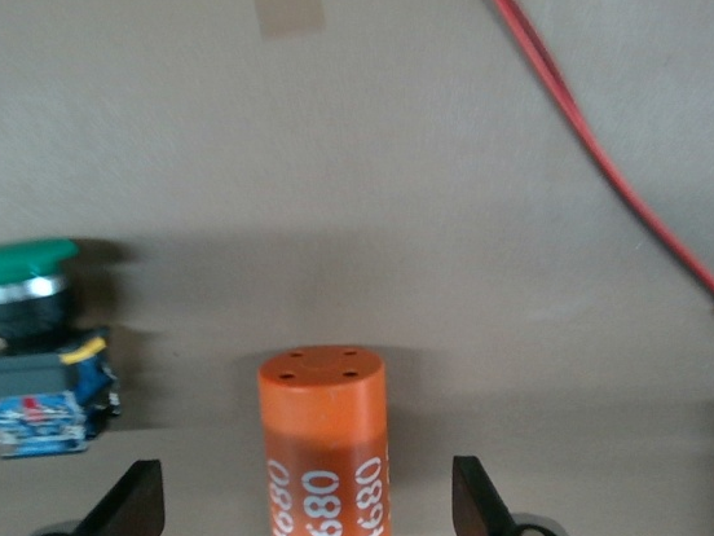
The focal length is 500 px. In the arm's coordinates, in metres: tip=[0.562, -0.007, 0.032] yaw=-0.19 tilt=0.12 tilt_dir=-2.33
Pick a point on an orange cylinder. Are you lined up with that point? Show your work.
Orange cylinder: at (326, 464)
Going straight down, the gripper lands at: (310, 469)
Offset right in the image ≈ 0.006 m
Offset up in the image ≈ 0.005 m
Image right, in the arm's axes = (cos(yaw), sin(yaw)) = (cos(-0.19), sin(-0.19)) = (0.982, -0.189)
Image up, in the arm's axes = (-sin(yaw), cos(yaw)) = (0.189, 0.982)
Move = offset right × image right + offset up × image up = 0.006 × (0.982, -0.189) + 0.005 × (0.189, 0.982) = (0.007, 0.004) m
New position = tip + move = (0.562, -0.007) + (0.007, 0.004) = (0.569, -0.003) m
Length of the move = √(0.007² + 0.004²) = 0.008 m
Lined up (within 0.02 m)? 0.008 < 0.02, so yes
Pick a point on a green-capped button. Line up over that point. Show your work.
Green-capped button: at (31, 352)
Going straight down, the gripper lands at: (310, 469)
Offset right in the image ≈ -0.100 m
Offset up in the image ≈ 0.035 m
Image right, in the arm's axes = (cos(yaw), sin(yaw)) = (cos(-0.19), sin(-0.19)) = (0.982, -0.189)
Image up, in the arm's axes = (-sin(yaw), cos(yaw)) = (0.189, 0.982)
Move = offset right × image right + offset up × image up = -0.100 × (0.982, -0.189) + 0.035 × (0.189, 0.982) = (-0.092, 0.053) m
New position = tip + move = (0.562, -0.007) + (-0.092, 0.053) = (0.470, 0.046) m
Length of the move = √((-0.092)² + 0.053²) = 0.106 m
Lined up to begin with (within 0.02 m)? 0.106 ≥ 0.02, so no
